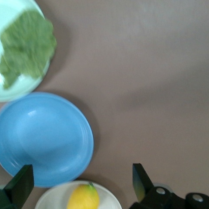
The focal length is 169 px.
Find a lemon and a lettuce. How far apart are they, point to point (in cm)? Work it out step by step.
Lemon: at (83, 196), depth ≈ 33.6 cm
Lettuce: at (26, 45), depth ≈ 29.6 cm
Offset in the image plane ≈ 30.5 cm
Depth offset = 33.6 − 29.6 = 4.0 cm
Straight-line distance = √(offset in the image plane² + depth offset²) = √(30.5² + 4.0²) = 30.8 cm
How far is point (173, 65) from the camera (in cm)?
32.0
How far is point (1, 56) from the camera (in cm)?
30.1
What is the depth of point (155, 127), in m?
0.349
